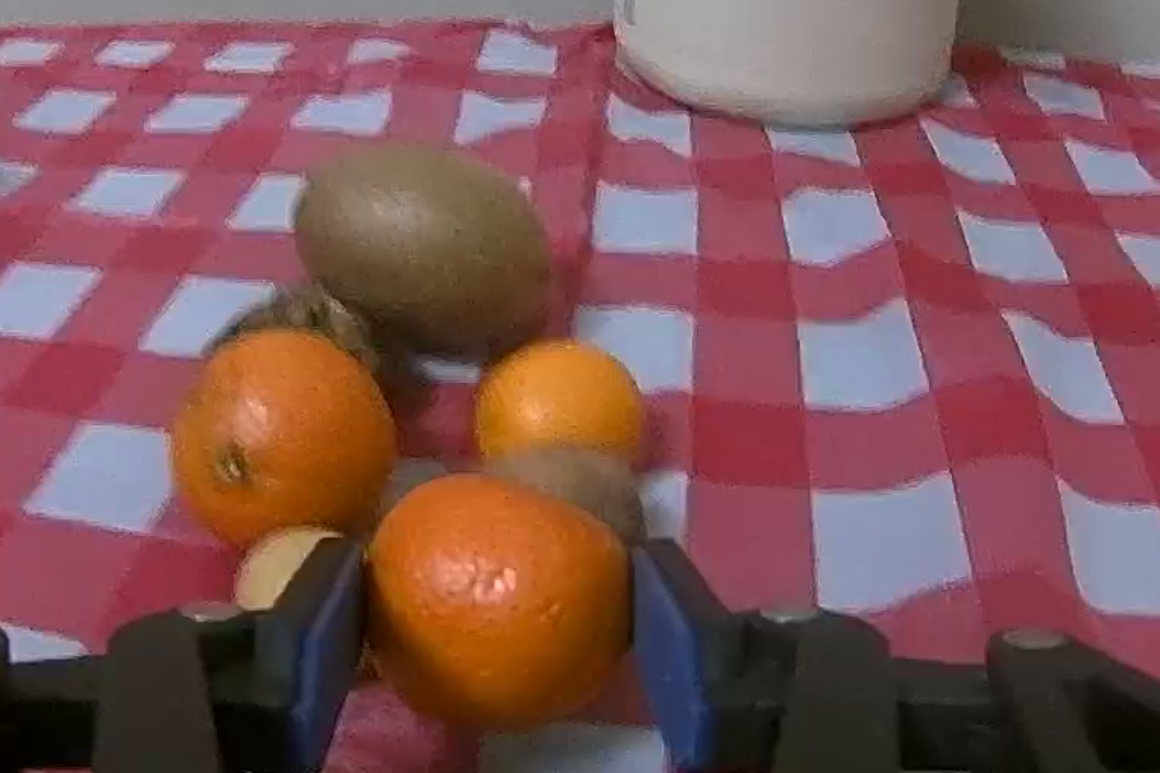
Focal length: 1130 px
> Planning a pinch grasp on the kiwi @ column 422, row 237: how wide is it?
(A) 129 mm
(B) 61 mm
(B)
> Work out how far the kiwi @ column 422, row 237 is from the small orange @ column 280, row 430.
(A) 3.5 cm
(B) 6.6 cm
(B)
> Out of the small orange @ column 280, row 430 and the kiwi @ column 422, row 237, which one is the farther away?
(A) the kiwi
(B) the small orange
(A)
